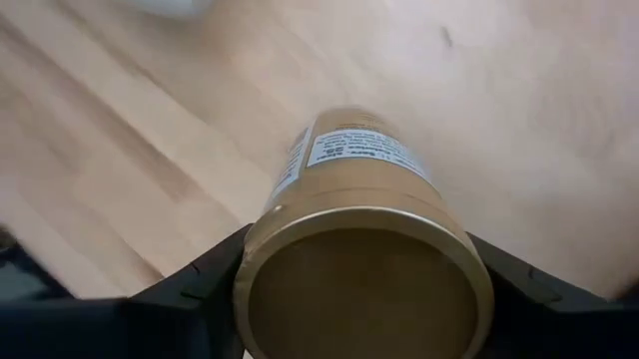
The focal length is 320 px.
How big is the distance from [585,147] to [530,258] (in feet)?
0.263

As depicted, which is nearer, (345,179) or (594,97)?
(345,179)

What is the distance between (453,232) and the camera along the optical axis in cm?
6.5

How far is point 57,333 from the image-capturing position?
3.7 centimetres

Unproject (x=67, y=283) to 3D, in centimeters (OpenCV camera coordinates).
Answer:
(-25.5, 10.2, 32.3)

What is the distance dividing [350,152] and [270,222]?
3.2 cm

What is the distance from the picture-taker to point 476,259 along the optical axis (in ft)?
0.215

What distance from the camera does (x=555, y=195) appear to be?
210 millimetres

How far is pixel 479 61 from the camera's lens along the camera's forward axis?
0.684ft

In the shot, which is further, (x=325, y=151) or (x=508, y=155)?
(x=508, y=155)

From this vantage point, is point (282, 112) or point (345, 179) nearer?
point (345, 179)

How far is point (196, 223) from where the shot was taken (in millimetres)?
277

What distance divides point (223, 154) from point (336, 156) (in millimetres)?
192

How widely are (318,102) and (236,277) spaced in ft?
0.599

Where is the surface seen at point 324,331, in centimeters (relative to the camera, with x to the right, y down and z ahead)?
(0.1, 3.5, 7.6)

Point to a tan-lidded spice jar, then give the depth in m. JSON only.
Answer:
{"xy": [365, 229], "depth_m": 0.066}

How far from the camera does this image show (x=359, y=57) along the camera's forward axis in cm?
22.5

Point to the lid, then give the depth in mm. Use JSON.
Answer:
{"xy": [261, 239], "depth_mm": 68}

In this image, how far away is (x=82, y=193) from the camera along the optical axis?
300 millimetres
